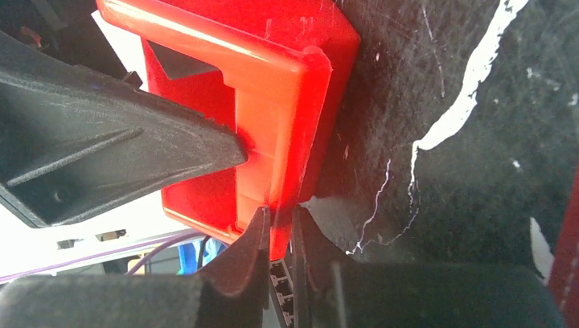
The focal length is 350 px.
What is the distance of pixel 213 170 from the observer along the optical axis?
125 millimetres

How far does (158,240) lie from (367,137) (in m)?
0.67

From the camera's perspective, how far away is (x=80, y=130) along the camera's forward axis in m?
0.12

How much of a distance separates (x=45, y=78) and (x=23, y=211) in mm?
55

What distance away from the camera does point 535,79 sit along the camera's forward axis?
0.206 ft

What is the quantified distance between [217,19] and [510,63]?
7.6 cm

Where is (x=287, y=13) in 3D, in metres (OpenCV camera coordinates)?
(-0.001, -0.050, 0.115)

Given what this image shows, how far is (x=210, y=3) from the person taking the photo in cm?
10.7

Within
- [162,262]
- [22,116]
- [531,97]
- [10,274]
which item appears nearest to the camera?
[531,97]

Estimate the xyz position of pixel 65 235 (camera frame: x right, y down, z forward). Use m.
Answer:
(-0.436, 0.140, 0.670)

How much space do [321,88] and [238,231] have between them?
10.0 centimetres

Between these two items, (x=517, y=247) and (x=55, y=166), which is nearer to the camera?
(x=517, y=247)

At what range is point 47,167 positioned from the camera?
0.388ft

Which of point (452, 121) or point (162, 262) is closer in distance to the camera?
point (452, 121)

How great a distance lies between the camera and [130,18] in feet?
0.33

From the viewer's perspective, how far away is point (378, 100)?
0.375ft

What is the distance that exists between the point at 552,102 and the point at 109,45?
0.672ft

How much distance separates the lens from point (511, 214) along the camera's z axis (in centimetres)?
7.2

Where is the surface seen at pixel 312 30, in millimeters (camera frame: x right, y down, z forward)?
(7, -42, 111)

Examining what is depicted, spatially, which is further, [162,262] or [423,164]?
[162,262]

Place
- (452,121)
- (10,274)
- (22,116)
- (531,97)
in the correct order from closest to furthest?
(531,97)
(452,121)
(22,116)
(10,274)

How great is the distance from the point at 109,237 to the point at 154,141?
68.9cm

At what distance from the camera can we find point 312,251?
0.09 m
